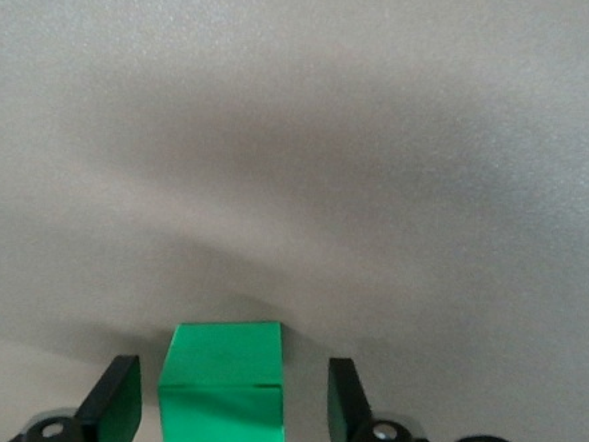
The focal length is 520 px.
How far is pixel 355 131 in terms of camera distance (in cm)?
15.1

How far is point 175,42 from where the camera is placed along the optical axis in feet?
0.465

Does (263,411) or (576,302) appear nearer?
(263,411)

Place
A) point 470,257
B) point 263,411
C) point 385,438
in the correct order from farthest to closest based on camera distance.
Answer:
1. point 470,257
2. point 263,411
3. point 385,438

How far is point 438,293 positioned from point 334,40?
84 millimetres

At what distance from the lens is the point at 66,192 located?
15.3 centimetres

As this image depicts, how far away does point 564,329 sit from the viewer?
17.2cm

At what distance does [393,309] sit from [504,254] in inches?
1.49

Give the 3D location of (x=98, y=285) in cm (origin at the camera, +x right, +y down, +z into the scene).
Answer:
(-6.2, 2.0, 16.2)

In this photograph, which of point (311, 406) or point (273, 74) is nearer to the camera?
point (273, 74)

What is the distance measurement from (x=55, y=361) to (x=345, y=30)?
13.9cm

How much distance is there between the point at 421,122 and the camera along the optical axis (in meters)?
0.151

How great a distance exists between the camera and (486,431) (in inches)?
7.17

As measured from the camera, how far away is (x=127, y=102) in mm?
146

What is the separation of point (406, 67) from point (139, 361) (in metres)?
0.119

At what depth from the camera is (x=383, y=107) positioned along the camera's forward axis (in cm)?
14.9

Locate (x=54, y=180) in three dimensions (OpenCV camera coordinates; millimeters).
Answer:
(-72, -12, 152)

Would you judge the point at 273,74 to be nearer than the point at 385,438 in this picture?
No

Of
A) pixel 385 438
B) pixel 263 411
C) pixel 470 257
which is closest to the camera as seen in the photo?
pixel 385 438

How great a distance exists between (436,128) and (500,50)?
0.089ft

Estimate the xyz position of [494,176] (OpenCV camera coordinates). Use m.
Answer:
(0.059, -0.013, 0.156)

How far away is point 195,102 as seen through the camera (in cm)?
14.7
